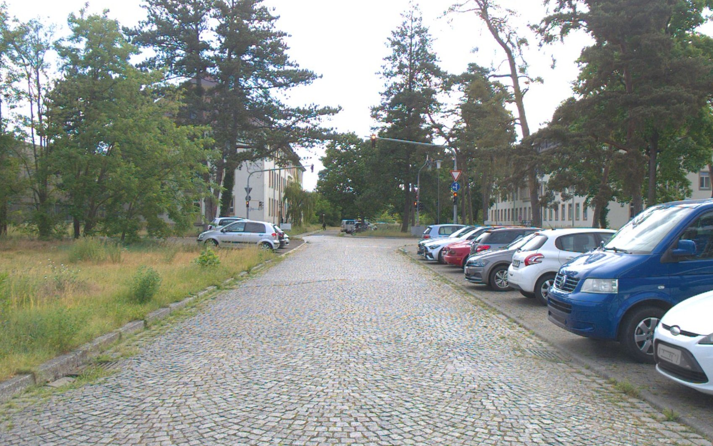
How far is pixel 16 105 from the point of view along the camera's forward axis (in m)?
32.1

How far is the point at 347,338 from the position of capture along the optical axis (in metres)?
8.94

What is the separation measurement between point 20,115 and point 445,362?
27.0m

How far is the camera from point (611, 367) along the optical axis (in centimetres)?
772

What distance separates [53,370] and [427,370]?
390 centimetres

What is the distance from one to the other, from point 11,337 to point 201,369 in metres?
2.39

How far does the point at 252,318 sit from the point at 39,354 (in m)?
3.85

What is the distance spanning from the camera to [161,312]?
1131 cm

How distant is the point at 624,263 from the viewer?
814cm

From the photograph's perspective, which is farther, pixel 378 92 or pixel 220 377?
pixel 378 92

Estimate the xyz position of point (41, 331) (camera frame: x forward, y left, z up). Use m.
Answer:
(8.31, 3.86, -1.27)

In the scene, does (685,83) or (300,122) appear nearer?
(685,83)

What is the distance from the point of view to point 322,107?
174ft

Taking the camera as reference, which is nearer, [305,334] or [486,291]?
[305,334]

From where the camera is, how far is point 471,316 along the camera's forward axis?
11.5 metres

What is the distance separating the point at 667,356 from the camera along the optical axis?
6.55m

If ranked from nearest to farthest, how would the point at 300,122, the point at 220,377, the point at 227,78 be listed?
the point at 220,377 → the point at 227,78 → the point at 300,122

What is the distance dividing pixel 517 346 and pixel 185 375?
14.2ft

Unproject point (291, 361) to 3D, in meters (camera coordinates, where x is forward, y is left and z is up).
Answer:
(7.48, 0.72, -1.45)

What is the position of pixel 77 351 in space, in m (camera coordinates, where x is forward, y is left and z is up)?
(7.98, 3.28, -1.43)

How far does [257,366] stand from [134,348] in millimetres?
2215

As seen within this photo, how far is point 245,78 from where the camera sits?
46597 mm

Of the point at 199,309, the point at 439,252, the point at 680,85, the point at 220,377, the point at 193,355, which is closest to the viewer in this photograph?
the point at 220,377
